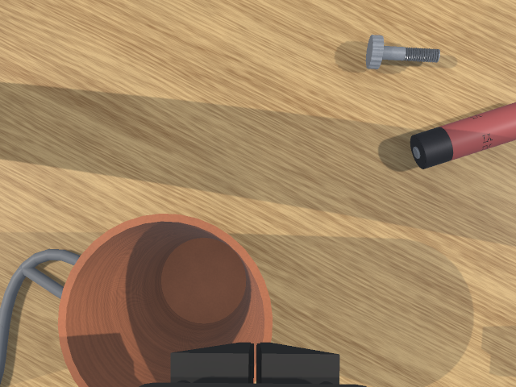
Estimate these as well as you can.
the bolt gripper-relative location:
82 mm right, 136 mm up, 110 mm forward
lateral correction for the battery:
Right
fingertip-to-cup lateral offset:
56 mm left
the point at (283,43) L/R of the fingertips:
Right
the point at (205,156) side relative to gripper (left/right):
Left
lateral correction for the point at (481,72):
Right
